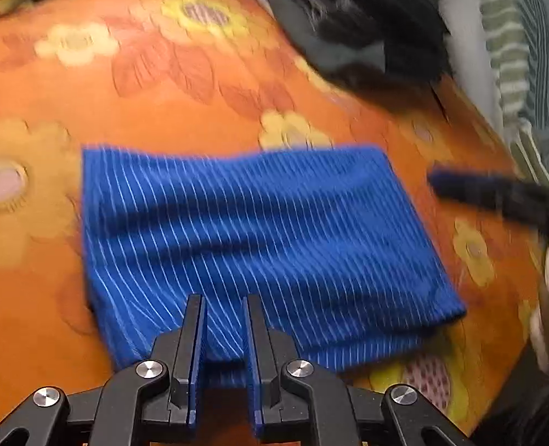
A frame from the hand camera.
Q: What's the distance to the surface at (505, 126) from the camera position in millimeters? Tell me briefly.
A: About 611 mm.
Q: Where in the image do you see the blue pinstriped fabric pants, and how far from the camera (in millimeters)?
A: (258, 248), 169 mm
